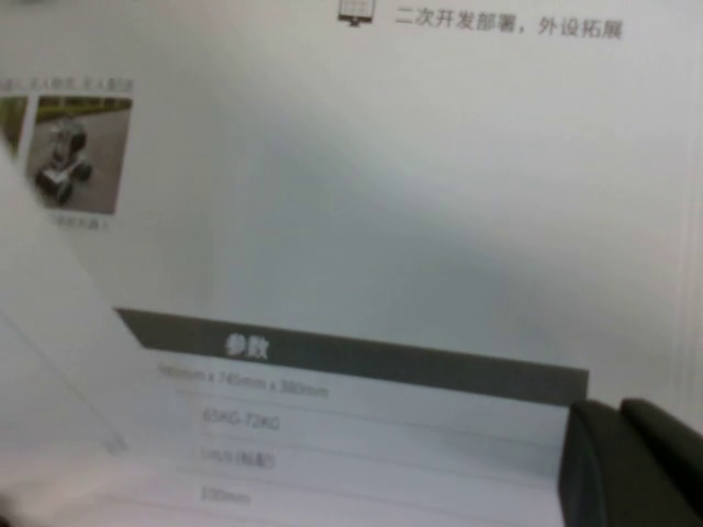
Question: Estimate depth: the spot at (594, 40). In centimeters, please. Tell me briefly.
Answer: It's about 13.7 cm away.

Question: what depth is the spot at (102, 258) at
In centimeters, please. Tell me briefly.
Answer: Estimated at 14.8 cm.

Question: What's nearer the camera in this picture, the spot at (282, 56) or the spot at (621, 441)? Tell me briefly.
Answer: The spot at (621, 441), it seems.

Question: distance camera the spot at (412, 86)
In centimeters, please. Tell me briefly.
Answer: That's 14.2 cm.

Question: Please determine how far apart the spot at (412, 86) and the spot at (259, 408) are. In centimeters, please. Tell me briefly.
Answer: roughly 7.5 cm

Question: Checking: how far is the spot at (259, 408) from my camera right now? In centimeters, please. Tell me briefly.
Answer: Around 13.8 cm.

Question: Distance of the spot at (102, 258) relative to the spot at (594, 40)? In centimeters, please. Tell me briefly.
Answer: Best guess: 11.4 cm.

